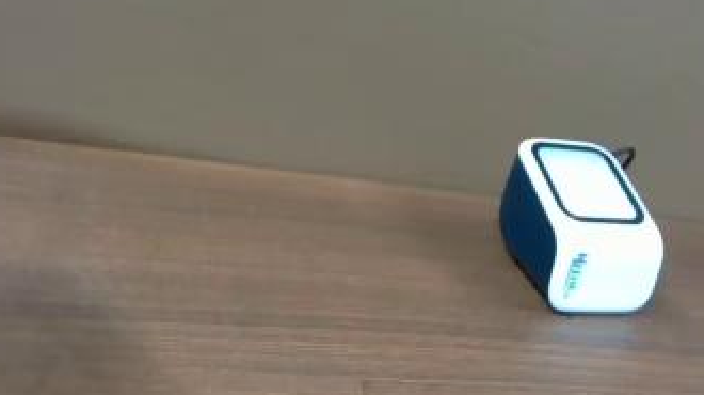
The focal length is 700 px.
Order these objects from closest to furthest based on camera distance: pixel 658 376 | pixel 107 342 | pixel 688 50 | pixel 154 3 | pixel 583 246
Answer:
pixel 107 342
pixel 658 376
pixel 583 246
pixel 154 3
pixel 688 50

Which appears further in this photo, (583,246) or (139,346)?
(583,246)

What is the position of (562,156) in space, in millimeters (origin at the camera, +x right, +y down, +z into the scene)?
(161, -30, 536)

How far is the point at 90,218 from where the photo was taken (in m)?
0.494

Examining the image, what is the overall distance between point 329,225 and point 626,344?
23.5 cm

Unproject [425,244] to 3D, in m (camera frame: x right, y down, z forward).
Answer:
(0.058, 0.038, 0.548)

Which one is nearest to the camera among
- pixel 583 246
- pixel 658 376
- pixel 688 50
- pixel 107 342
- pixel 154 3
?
pixel 107 342

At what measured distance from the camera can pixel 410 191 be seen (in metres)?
0.641

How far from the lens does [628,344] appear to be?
0.468m

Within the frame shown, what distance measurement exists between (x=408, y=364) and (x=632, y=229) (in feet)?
0.660

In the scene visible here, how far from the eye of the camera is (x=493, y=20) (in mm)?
600

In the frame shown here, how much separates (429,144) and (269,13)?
18.4 centimetres

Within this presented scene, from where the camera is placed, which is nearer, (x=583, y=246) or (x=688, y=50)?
(x=583, y=246)

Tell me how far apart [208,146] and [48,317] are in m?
0.271

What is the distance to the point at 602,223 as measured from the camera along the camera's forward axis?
19.16 inches

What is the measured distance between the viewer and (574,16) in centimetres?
60.4

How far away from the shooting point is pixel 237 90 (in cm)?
60.7

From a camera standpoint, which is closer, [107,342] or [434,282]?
[107,342]

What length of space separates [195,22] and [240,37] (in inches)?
1.49

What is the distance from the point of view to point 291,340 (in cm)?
40.7

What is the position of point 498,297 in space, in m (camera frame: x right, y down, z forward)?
(0.105, 0.072, 0.494)

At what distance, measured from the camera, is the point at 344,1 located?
581mm

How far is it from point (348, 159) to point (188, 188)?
15.5 cm
